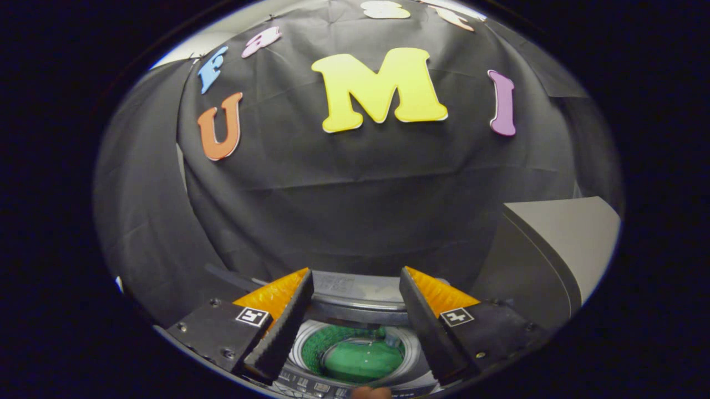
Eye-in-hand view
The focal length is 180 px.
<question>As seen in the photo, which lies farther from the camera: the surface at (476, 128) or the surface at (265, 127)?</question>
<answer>surface at (265, 127)</answer>
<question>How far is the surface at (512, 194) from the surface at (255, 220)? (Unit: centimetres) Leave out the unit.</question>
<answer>71.1</answer>
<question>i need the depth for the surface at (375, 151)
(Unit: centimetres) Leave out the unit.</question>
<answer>33.7</answer>
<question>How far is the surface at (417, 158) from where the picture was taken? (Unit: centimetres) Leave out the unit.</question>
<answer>33.2</answer>
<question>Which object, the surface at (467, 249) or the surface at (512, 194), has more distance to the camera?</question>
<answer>surface at (467, 249)</answer>
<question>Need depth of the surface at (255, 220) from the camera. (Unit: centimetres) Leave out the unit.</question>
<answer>45.5</answer>
